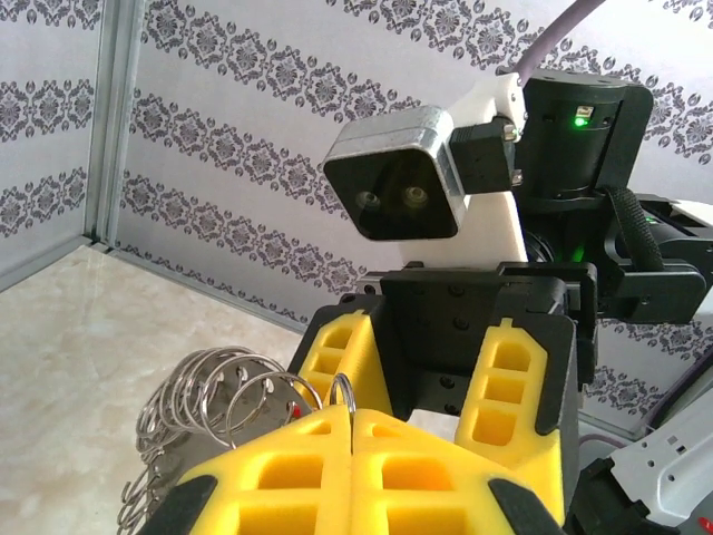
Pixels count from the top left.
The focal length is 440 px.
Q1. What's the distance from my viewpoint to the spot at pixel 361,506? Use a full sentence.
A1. The camera is separated from the spot at pixel 361,506 by 2.3 in.

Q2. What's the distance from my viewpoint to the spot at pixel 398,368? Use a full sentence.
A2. The camera is separated from the spot at pixel 398,368 by 7.4 in.

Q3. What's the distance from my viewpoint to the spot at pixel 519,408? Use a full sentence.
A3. The camera is separated from the spot at pixel 519,408 by 4.7 in.

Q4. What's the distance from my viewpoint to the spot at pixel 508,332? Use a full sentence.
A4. The camera is separated from the spot at pixel 508,332 by 5.4 in.

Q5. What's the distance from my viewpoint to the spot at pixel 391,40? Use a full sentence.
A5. The camera is separated from the spot at pixel 391,40 by 22.6 in.

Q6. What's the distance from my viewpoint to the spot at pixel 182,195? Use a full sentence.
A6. The camera is separated from the spot at pixel 182,195 by 28.3 in.

